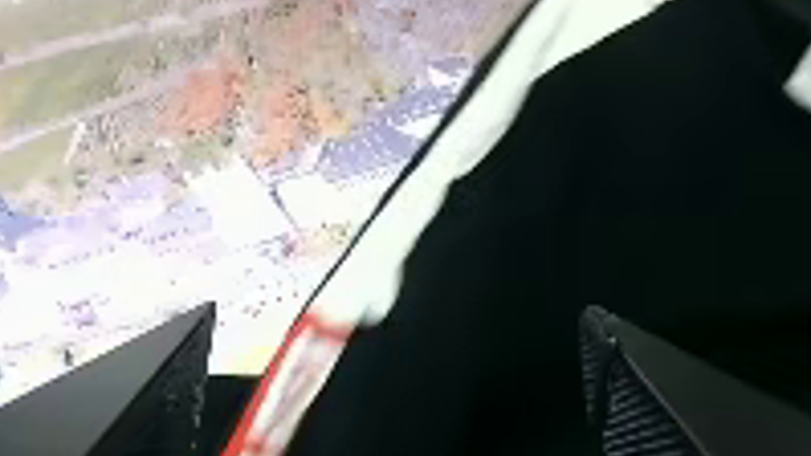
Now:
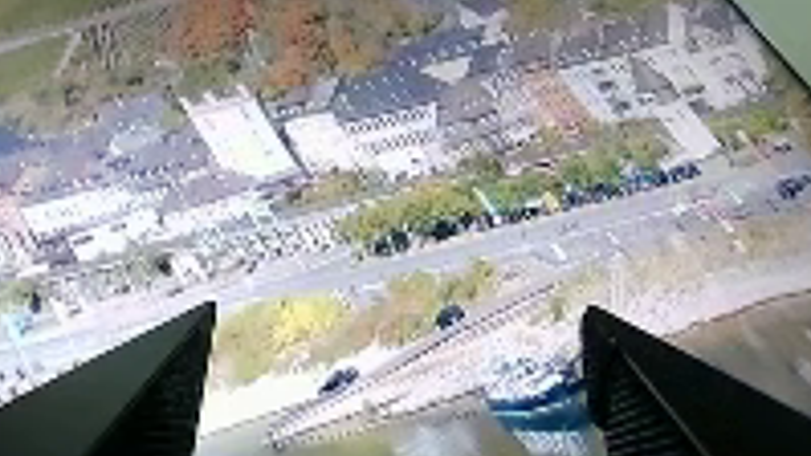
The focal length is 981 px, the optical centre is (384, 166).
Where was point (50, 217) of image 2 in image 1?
[74, 285]
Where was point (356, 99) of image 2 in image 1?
[340, 160]
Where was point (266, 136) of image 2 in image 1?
[262, 199]
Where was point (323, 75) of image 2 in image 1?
[309, 141]
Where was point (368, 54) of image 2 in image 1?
[348, 119]
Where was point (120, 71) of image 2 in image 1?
[123, 153]
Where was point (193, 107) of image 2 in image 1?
[193, 179]
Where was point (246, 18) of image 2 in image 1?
[235, 96]
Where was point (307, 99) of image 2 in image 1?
[296, 164]
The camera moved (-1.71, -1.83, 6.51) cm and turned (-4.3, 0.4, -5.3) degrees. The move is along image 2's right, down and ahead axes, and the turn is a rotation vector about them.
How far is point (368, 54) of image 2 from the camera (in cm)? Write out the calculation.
In image 1: (348, 119)
Lens distortion: small
Without the rotation = (348, 119) rotated by (4.3, -0.4, 5.3) degrees = (349, 41)
Shift in x = 349 - 368 = -19 px
Pixels from centre = 349 - 384 = -35 px
Depth = (focal length · move right - pixels from centre · move ahead) / shift = (981 · (-1.71) - (-35) · 6.51) / (-19) = (-1677.51 - (-227.85)) / (-19) = -1449.66 / (-19) = 76.3 cm
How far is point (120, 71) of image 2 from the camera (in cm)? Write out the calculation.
In image 1: (123, 153)
Lens distortion: small
Without the rotation = (123, 153) rotated by (4.3, -0.4, 5.3) degrees = (120, 55)
Shift in y = 55 - 71 = -16 px
Pixels from centre = 55 - 166 = -111 px
Depth = (focal length · move down - pixels from centre · move ahead) / shift = (981 · (-1.83) - (-111) · 6.51) / (-16) = (-1795.23 - (-722.61)) / (-16) = -1072.62 / (-16) = 67.0 cm
